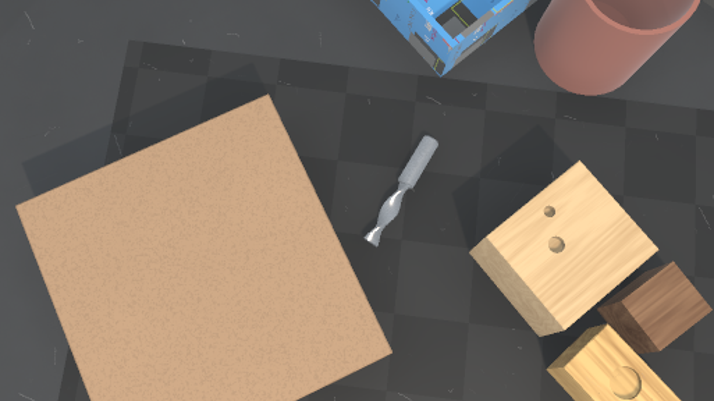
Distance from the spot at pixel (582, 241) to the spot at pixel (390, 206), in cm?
~12.1 cm.
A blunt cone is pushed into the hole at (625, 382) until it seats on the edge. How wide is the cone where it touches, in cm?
~1.8 cm.
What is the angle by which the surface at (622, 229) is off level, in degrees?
~0 degrees.
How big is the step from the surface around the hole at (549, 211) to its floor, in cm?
~0.7 cm.
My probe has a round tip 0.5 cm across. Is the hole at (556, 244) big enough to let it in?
Yes.
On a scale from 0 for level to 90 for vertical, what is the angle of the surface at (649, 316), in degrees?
~0 degrees.
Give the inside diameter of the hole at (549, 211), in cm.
~0.7 cm.
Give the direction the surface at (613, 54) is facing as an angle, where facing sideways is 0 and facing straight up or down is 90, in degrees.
~0 degrees.
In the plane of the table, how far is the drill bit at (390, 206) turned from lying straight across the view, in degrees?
~59 degrees.
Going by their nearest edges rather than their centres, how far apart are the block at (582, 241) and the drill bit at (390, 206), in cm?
~5.1 cm.
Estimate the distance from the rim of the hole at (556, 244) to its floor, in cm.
~0.6 cm.
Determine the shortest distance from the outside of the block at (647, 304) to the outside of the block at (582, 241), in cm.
~0.9 cm.
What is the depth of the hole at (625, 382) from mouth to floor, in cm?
~0.5 cm.
